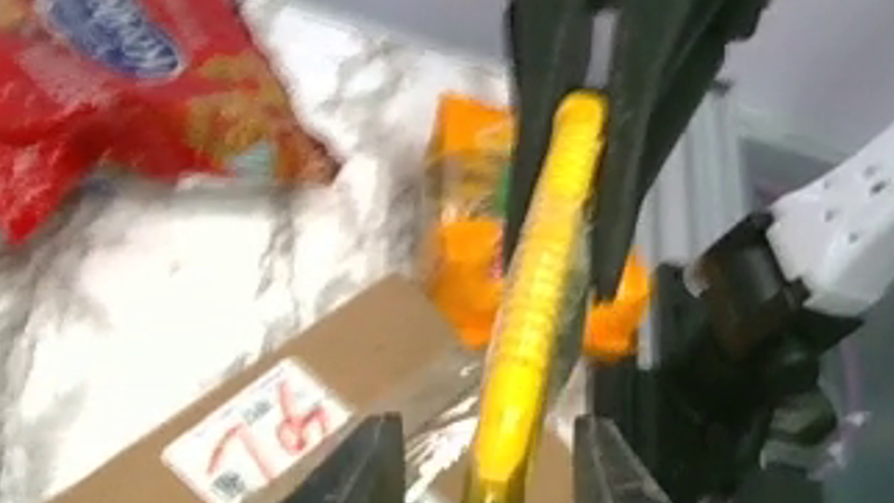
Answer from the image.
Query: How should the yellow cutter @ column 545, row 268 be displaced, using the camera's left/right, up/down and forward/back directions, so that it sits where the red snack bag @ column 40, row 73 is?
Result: Left: 10.4 inches; up: 4.6 inches; forward: 15.9 inches.
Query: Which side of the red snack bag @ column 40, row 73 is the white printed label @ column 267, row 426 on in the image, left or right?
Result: Right.
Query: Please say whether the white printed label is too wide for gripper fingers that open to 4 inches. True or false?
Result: False.
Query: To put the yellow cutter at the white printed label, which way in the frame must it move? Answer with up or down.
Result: Down.
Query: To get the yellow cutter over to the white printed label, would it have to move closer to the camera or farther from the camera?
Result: Farther.
